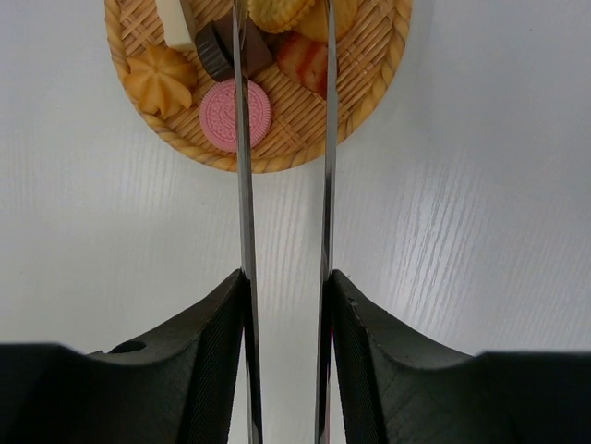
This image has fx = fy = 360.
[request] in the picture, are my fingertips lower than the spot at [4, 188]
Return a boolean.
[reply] True.
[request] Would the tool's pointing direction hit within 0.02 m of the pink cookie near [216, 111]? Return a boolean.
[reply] false
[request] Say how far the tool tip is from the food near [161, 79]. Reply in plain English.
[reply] 0.143 m.
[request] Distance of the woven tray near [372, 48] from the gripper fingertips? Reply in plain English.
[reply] The gap is 0.137 m.
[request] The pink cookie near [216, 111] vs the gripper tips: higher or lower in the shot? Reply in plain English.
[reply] The pink cookie near [216, 111] is higher in the shot.
